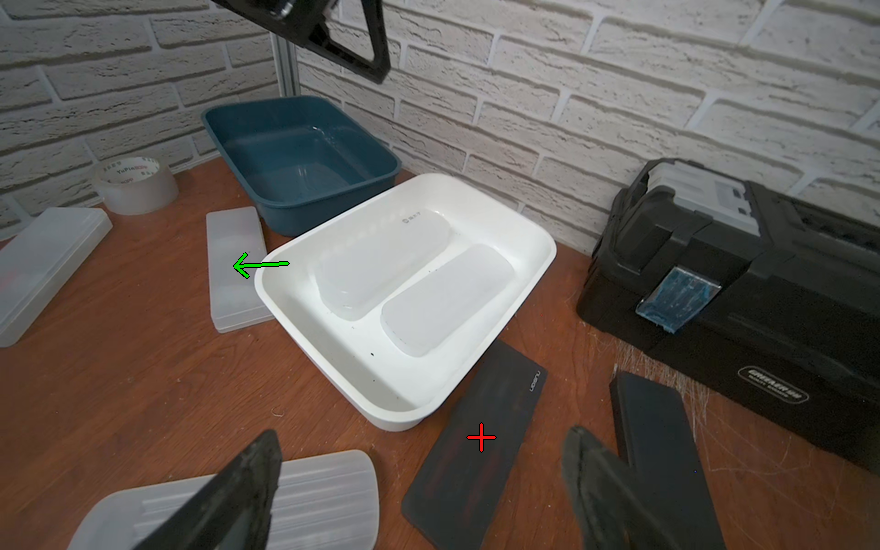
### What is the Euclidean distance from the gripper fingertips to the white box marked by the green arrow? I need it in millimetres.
about 394 mm

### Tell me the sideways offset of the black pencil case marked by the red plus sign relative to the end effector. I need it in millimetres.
right: 54 mm

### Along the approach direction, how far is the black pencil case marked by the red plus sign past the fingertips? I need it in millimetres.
about 138 mm

